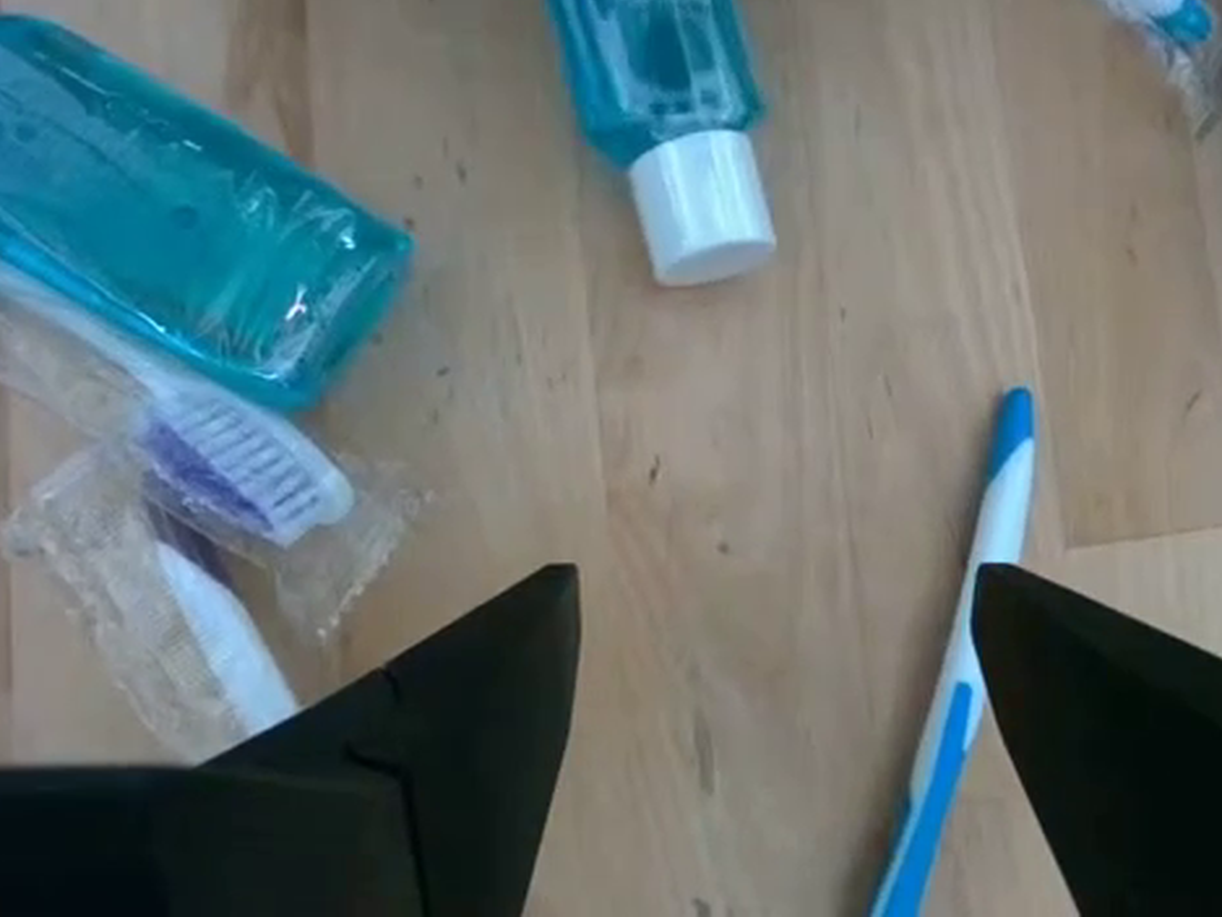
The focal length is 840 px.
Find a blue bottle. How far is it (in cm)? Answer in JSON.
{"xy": [74, 165], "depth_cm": 12.1}
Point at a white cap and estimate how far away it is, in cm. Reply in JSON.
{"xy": [699, 188], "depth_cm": 14.0}
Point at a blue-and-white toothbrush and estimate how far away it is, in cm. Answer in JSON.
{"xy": [1007, 504], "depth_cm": 16.2}
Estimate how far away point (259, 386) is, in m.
0.126
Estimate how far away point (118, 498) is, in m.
0.128
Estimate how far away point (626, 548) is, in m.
0.150
